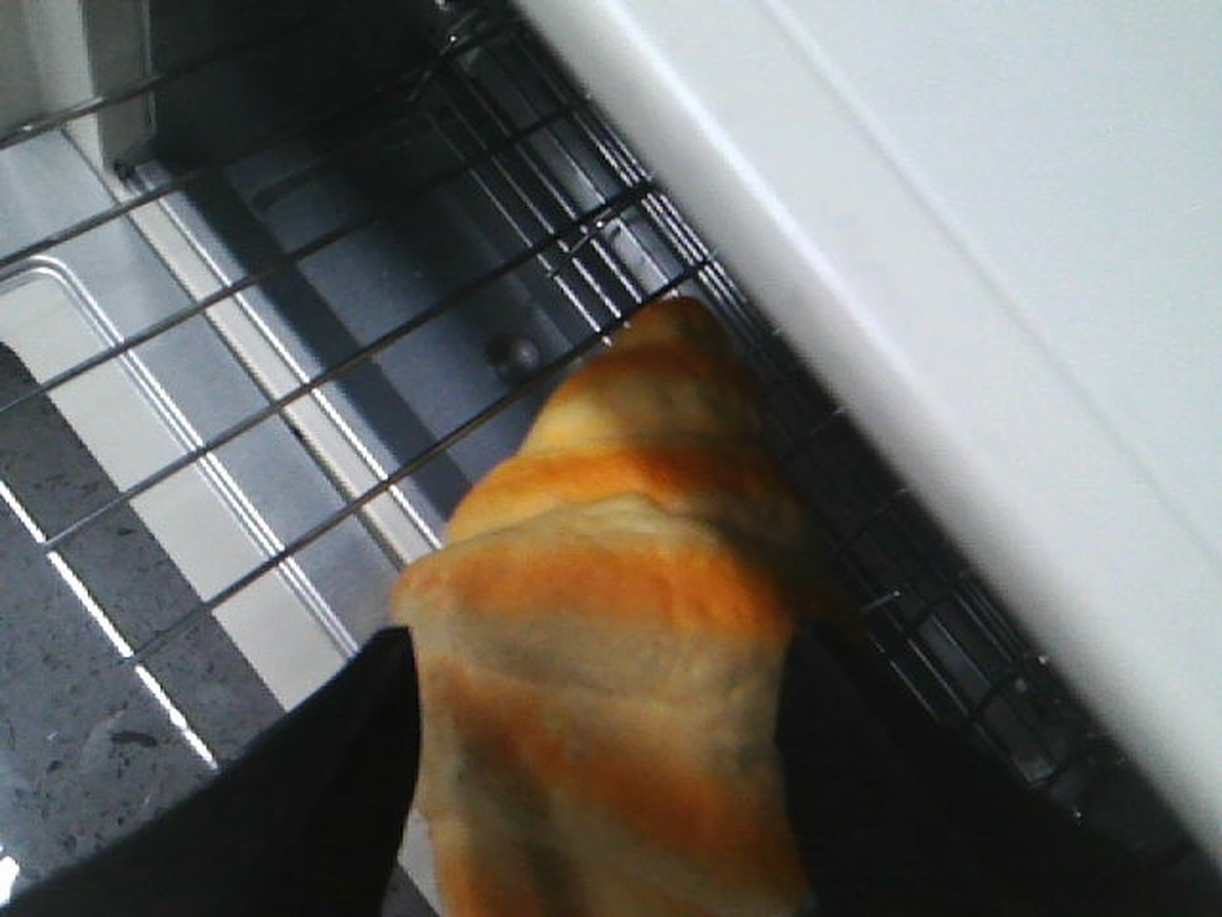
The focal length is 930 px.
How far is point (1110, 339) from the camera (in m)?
0.080
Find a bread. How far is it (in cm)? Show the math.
Pixel: (613, 597)
Edges: (394, 607), (823, 607)
Size in pixels = 823 - 394 = 429 px
Actual size ≈ 6.7 cm
Depth = focal length * actual size / size in pixels = 930 * 6.7 / 429 = 14.5 cm
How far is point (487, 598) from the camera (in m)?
0.140
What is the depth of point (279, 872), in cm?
6.8
